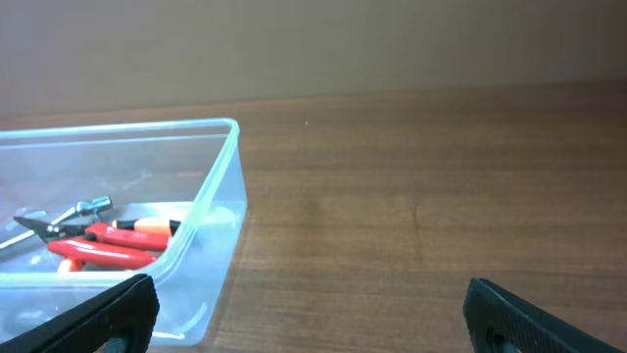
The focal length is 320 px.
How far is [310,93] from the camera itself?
0.596 metres

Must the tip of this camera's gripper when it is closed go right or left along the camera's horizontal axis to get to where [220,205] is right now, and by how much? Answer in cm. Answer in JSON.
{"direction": "left", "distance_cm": 7.2}

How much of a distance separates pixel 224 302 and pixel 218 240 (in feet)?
0.168

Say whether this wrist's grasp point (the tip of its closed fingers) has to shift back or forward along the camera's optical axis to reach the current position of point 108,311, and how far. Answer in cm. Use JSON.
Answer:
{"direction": "back", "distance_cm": 2.2}

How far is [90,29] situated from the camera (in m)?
0.557

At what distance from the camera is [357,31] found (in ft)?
1.726

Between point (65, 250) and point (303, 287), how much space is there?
20.9 cm

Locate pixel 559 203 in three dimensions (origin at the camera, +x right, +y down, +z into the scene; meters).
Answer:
(0.250, 0.028, 0.315)

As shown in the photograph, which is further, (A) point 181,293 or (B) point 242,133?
(B) point 242,133

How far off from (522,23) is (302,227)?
0.488 metres

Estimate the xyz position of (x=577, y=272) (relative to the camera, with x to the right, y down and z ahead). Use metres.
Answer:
(0.214, 0.077, 0.252)

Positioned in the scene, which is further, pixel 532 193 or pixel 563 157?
pixel 563 157

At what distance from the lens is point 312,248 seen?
0.972 feet

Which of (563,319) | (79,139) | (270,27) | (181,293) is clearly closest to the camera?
(181,293)

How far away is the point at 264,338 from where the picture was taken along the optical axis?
231 mm

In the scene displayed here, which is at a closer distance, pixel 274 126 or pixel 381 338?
pixel 381 338

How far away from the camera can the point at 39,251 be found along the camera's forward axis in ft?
1.067

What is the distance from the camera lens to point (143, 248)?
29.6cm

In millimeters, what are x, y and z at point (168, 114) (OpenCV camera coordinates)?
(-265, -115, 594)

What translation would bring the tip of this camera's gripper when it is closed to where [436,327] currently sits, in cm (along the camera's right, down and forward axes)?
(9.1, 7.4, 13.2)

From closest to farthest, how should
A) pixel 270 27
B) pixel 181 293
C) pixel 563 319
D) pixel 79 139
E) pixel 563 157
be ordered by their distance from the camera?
pixel 181 293 < pixel 563 319 < pixel 79 139 < pixel 563 157 < pixel 270 27

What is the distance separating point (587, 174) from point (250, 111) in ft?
1.581

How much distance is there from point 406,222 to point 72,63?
26.34 inches

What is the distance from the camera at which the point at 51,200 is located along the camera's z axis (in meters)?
0.384

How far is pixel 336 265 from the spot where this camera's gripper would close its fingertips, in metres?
0.191

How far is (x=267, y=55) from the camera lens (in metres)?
0.560

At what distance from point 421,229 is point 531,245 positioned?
0.302ft
